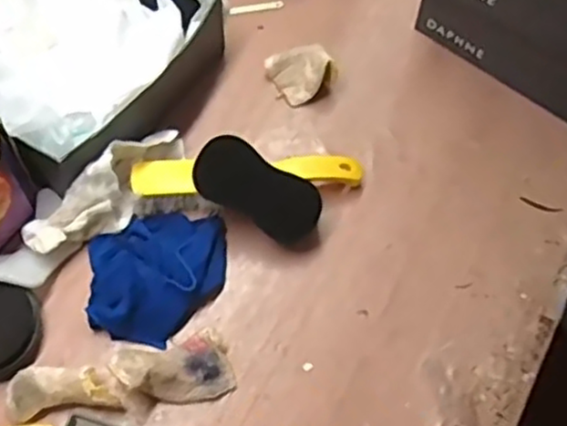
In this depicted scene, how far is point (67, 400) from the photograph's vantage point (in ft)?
2.031

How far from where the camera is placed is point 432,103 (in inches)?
31.16

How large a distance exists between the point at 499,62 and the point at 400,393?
0.356 meters

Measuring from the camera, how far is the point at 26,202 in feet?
2.236

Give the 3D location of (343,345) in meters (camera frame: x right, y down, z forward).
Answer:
(0.053, 0.120, 0.677)

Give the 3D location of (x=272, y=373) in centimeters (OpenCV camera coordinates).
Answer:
(-1.1, 14.3, 66.3)

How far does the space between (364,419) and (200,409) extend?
5.62 inches

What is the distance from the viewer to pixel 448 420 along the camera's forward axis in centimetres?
64.4

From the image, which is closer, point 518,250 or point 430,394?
point 430,394

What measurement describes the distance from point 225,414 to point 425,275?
231 mm

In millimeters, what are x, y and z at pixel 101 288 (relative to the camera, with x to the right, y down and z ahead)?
(-168, 70, 665)

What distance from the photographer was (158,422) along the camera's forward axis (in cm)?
63.9

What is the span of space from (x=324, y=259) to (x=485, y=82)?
271mm

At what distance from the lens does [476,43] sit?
78.4cm

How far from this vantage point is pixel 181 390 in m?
0.636

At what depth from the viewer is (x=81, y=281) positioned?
694mm

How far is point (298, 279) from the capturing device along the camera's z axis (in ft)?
2.317

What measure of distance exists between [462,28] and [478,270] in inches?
10.03

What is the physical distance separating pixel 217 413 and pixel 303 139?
0.970ft

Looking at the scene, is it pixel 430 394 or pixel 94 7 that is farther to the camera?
pixel 94 7

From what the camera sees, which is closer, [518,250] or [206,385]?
[206,385]
